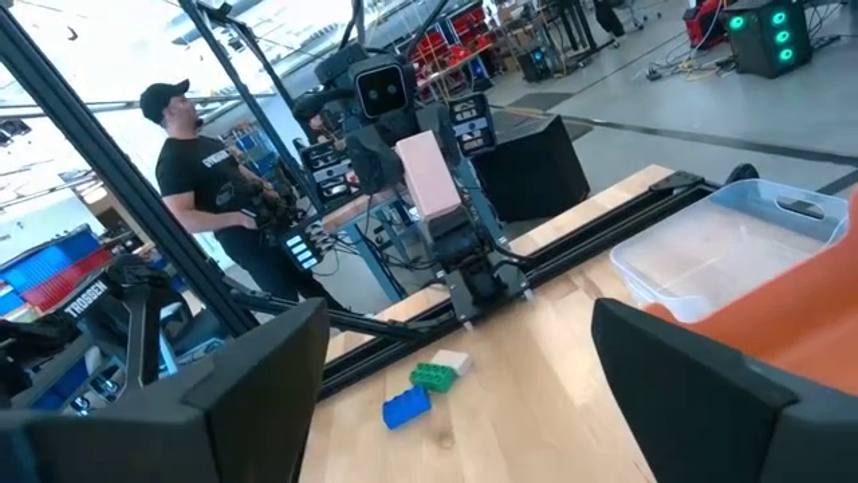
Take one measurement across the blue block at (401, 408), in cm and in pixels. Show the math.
Actual span ≈ 6.6 cm
Endpoints: (384, 419), (427, 394)
Apparent span = √((427 − 384)² + (419 − 394)²) = 50 px
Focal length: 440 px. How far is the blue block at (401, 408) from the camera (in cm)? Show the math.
Depth = focal length × actual span / apparent span = 440 × 6.6 / 50 = 58.1 cm
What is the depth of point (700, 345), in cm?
7.7
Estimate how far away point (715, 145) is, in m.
2.481
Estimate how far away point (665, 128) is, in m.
3.001
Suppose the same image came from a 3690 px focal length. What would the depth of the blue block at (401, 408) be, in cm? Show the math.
Depth = focal length × actual span / apparent span = 3690 × 6.6 / 50 = 487.1 cm
